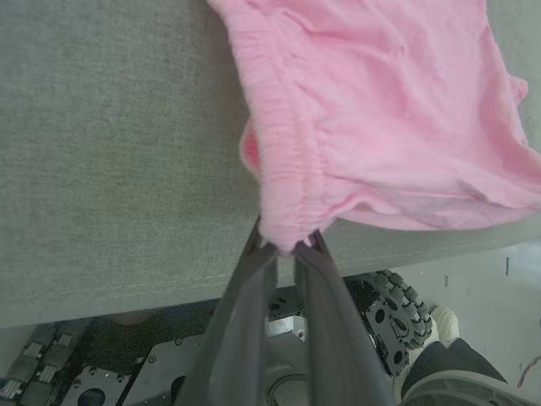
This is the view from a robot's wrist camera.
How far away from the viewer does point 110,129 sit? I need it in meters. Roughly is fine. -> 0.11 m or so.
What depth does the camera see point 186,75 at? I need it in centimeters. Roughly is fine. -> The depth is 12 cm.
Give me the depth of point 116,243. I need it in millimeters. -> Depth: 124 mm.
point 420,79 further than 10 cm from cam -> Yes.
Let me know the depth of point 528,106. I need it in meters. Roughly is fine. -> 0.30 m, roughly.
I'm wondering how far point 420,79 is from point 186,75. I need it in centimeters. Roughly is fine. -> Somewhere around 16 cm.
